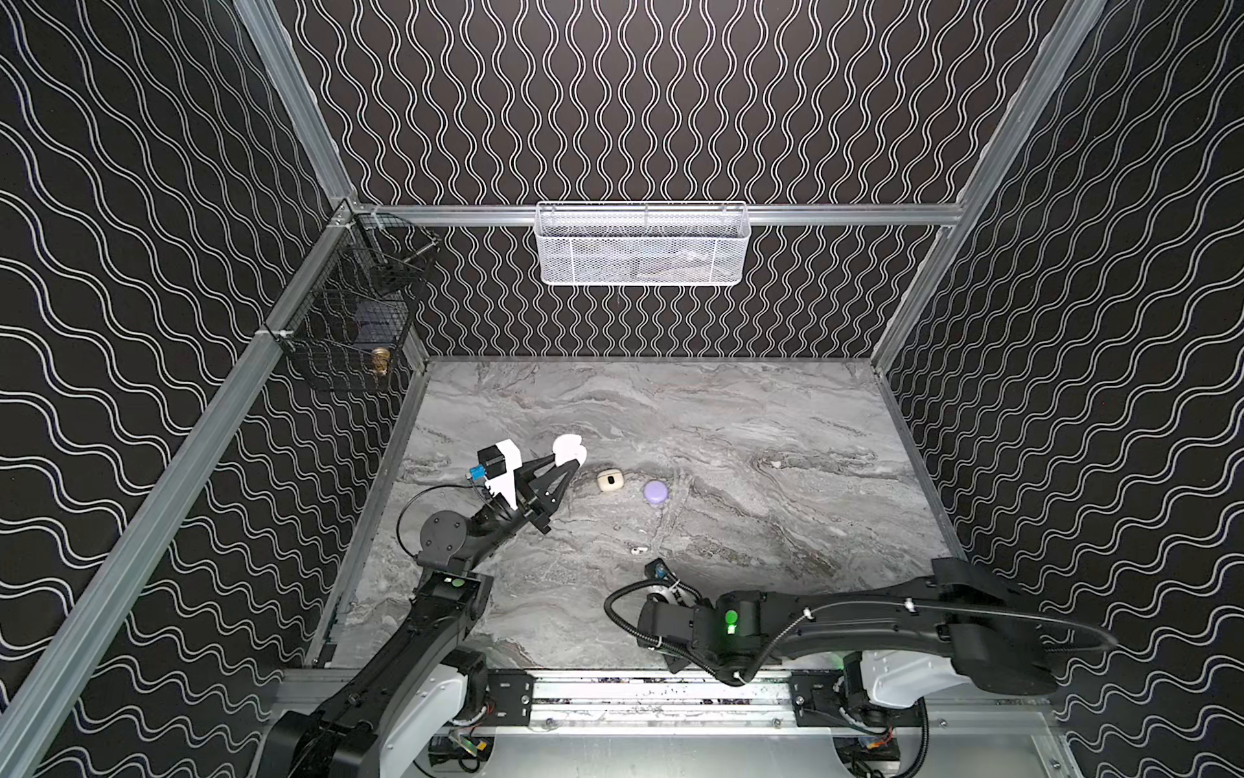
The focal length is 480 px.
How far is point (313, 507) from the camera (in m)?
0.856
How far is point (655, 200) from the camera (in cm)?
95.5
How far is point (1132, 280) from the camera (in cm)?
62.2
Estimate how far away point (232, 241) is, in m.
0.667
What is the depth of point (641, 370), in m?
1.211
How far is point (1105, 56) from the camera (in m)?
0.679
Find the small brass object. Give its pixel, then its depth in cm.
(380, 354), 83.1 cm
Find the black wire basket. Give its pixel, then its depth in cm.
(344, 324), 95.2 cm
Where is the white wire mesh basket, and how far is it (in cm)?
(578, 244), 103.9 cm
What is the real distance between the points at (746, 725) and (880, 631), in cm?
40.1
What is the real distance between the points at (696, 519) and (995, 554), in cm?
54.1
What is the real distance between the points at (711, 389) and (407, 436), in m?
0.715
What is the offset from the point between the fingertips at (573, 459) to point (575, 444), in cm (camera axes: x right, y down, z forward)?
0.2, -2.3, -0.4
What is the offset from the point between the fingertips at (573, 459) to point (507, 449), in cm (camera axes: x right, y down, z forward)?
-7.5, -2.2, -8.8
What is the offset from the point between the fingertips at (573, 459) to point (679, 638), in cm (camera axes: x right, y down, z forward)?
14.0, 20.1, -12.5
